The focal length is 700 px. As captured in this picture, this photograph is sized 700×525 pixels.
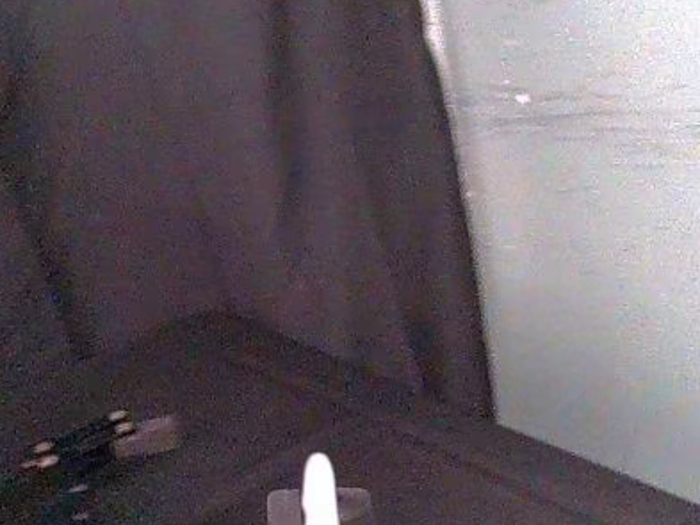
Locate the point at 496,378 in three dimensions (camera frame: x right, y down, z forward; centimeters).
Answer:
(19.0, 15.3, 95.6)

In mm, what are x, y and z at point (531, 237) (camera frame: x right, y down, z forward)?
(206, -29, 830)

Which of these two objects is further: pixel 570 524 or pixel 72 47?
pixel 72 47

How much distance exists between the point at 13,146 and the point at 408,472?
497 mm

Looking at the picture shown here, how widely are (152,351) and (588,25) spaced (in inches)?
21.78

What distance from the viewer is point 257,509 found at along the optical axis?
0.48 m

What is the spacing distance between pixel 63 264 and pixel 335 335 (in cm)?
35.1

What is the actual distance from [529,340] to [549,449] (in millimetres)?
424

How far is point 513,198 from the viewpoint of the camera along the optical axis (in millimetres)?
828

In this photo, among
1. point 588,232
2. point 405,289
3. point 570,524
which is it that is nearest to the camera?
point 570,524

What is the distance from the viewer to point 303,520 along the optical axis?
14.8cm

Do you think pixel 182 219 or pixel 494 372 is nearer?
pixel 182 219

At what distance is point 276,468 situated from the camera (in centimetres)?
52.1

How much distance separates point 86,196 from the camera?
28.75 inches

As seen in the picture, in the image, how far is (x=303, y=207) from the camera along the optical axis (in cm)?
84.1

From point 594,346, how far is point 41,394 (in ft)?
2.00

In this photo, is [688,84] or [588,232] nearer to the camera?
[688,84]

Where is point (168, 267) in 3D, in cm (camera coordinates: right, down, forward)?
(-21.3, 0.6, 80.5)

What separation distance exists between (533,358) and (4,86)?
68.1 cm

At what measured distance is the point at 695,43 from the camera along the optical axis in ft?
2.05

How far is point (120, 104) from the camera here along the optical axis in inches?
28.42

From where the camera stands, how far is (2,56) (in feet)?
2.12

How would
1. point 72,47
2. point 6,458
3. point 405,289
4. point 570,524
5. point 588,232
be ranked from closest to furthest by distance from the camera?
1. point 570,524
2. point 6,458
3. point 72,47
4. point 588,232
5. point 405,289
